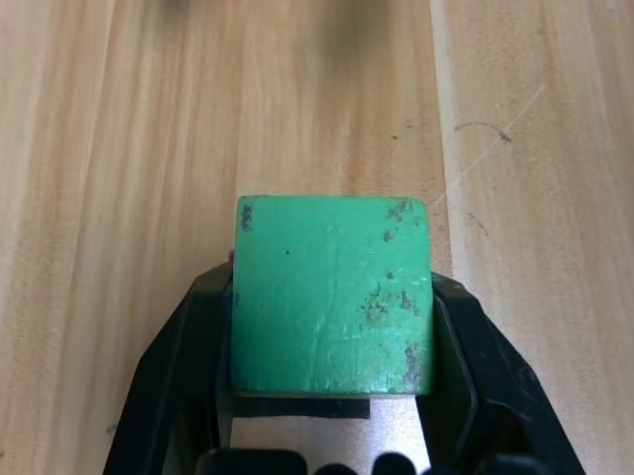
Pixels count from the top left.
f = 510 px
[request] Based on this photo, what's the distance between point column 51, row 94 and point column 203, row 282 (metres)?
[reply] 0.142 m
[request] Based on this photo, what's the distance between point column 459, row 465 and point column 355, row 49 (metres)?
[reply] 0.175 m
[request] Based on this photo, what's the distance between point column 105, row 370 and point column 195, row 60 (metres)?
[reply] 0.127 m
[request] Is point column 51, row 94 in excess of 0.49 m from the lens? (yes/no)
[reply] No
